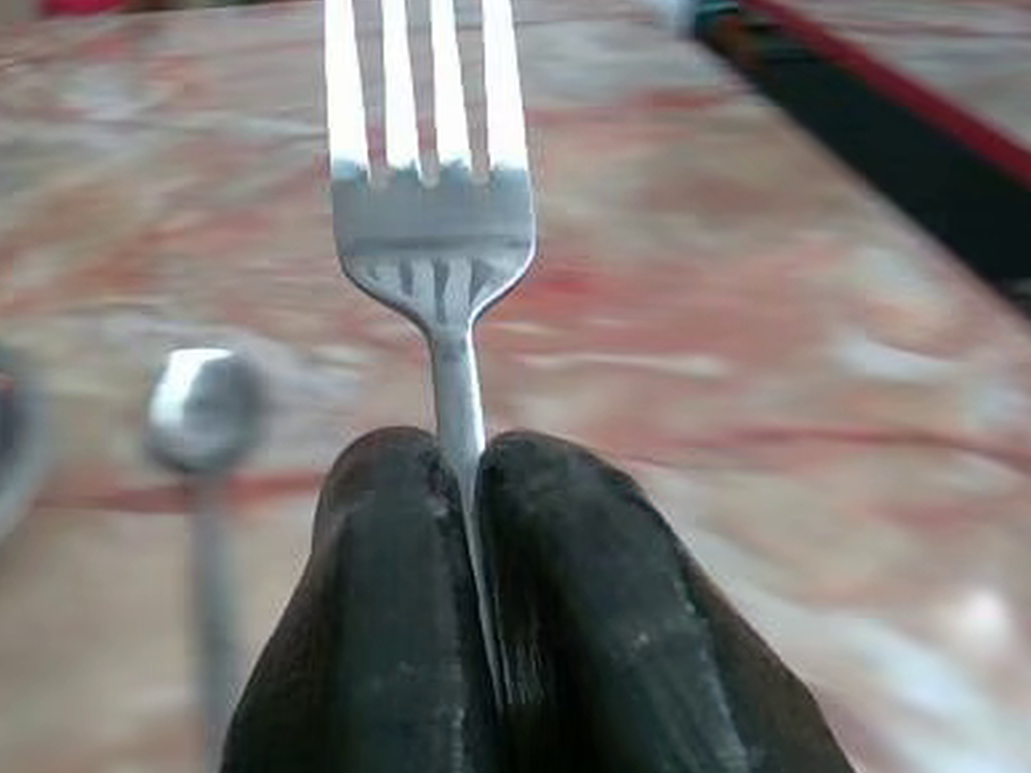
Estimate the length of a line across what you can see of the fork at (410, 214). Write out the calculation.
True size ~ 2.3 cm
Edges: (333, 222), (532, 202)
Apparent size = sqrt((532 - 333)**2 + (222 - 202)**2) = 200 px
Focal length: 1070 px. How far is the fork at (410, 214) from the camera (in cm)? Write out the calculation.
Distance from the camera = focal length * true size / apparent size = 1070 * 2.3 / 200 = 12.3 cm
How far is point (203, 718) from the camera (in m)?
0.276
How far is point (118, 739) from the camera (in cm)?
27.2
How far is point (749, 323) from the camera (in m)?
0.429
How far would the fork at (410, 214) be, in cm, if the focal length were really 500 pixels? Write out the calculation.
Distance from the camera = focal length * true size / apparent size = 500 * 2.3 / 200 = 5.8 cm
